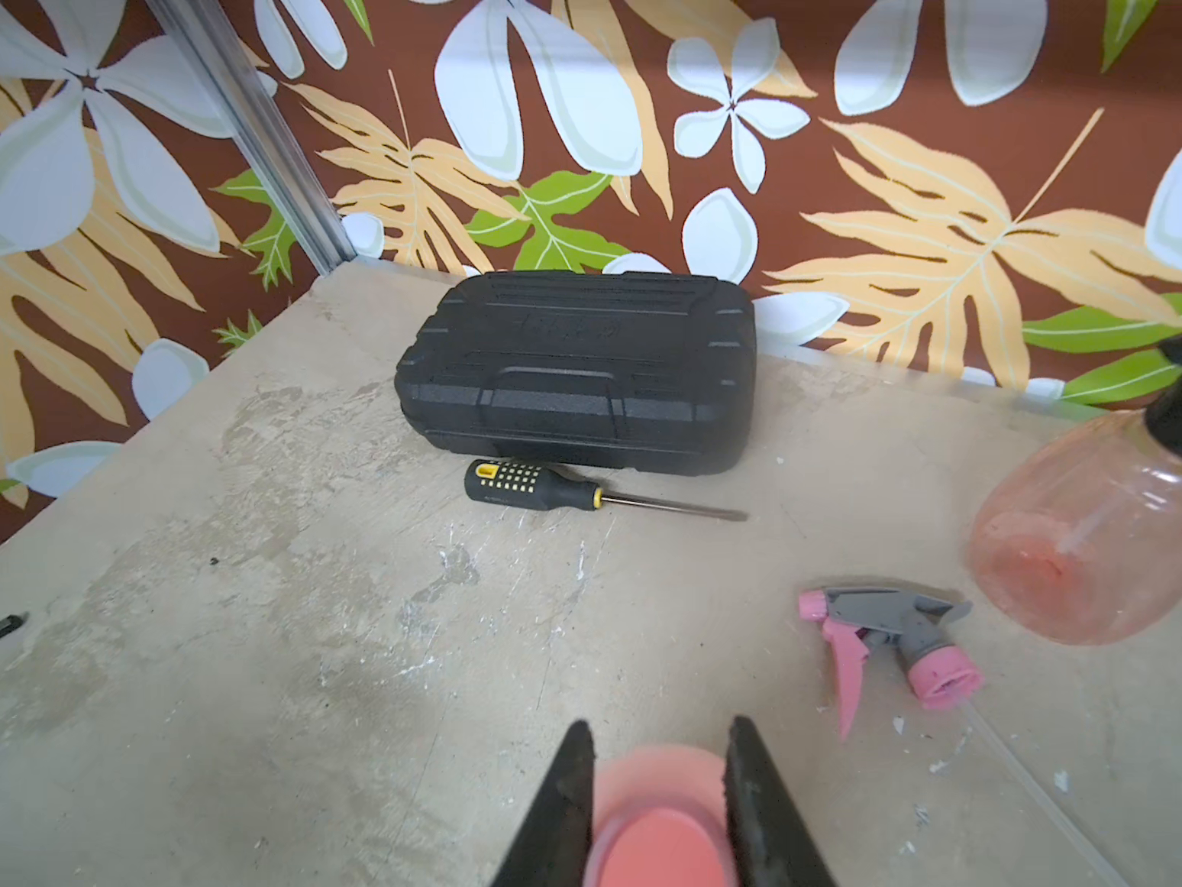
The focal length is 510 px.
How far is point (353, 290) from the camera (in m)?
0.545
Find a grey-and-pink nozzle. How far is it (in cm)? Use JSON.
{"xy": [874, 616], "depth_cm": 27.9}
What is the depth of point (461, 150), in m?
0.462
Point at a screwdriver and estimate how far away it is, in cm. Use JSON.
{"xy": [523, 485], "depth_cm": 34.1}
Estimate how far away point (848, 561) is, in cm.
31.5
